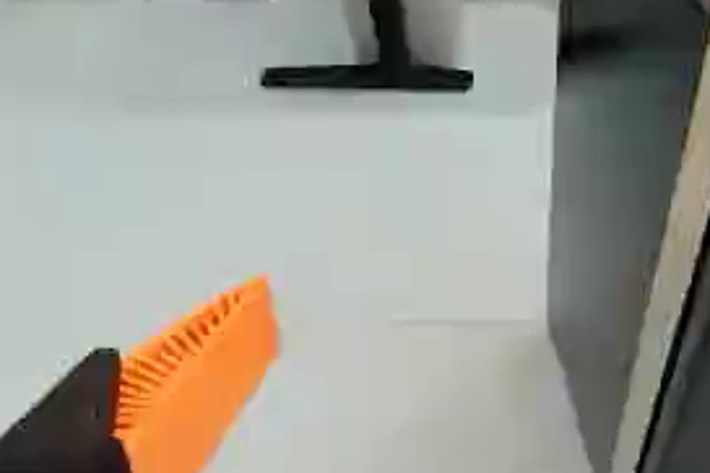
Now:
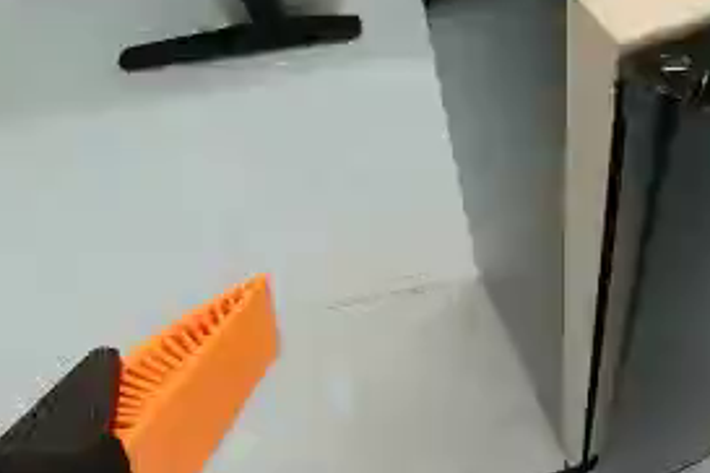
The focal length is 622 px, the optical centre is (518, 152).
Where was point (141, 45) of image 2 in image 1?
[281, 68]
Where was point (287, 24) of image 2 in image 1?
[410, 70]
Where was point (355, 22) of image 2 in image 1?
[468, 77]
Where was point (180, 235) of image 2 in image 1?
[285, 233]
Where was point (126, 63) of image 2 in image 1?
[265, 82]
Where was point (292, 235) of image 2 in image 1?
[382, 252]
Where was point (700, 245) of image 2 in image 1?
out of view
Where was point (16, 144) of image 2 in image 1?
[162, 131]
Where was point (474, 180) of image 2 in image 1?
[572, 215]
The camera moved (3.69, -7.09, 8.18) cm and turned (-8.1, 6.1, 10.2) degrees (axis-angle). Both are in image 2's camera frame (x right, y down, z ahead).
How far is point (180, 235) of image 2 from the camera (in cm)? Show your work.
Same point in image 1: (285, 233)
Lens distortion: small
With the camera's turn undone = (285, 233) rotated by (8.1, -6.1, -10.2) degrees = (221, 194)
Parallax in x = 221 - 180 = 41 px
Pixels from centre = 221 - 518 = -297 px
Depth = (focal length * move right - pixels from centre * move ahead) / parallax = (622 * 3.69 - (-297) * 8.18) / 41 = (2295.18 - (-2429.46)) / 41 = 4724.64 / 41 = 115.2 cm
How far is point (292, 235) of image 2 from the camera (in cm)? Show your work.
Same point in image 1: (382, 252)
Lens distortion: small
With the camera's turn undone = (382, 252) rotated by (8.1, -6.1, -10.2) degrees = (326, 194)
Parallax in y = 194 - 235 = -41 px
Pixels from centre = 194 - 152 = 42 px
Depth = (focal length * move down - pixels from centre * move ahead) / parallax = (622 * (-7.09) - 42 * 8.18) / (-41) = (-4409.98 - 343.56) / (-41) = -4753.54 / (-41) = 115.9 cm
